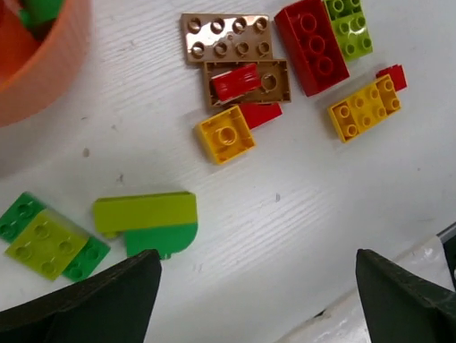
Using the usual image convention with the origin at the top-left corner, which has a smaller row index: the small yellow square brick at [224, 133] or the lime-over-green rounded brick at [150, 220]?
The small yellow square brick.

If a reach ended at the small yellow square brick at [224, 133] instead of the lime brick at [349, 26], which way must the arm go to fix it, right or left?
Right.

If only the lime brick at [349, 26] can be moved, which way, left or right, should it go in the camera image to line up with the gripper?
Left.

Which edge of the image, left or right, should be trimmed inward to remove the red brick at [312, 45] while keeping the lime-over-green rounded brick at [150, 220]?
Right.

After mirroring the image left-to-right, would the lime-over-green rounded brick at [150, 220] sit to the right or left of the red brick at [312, 45]?
Right.

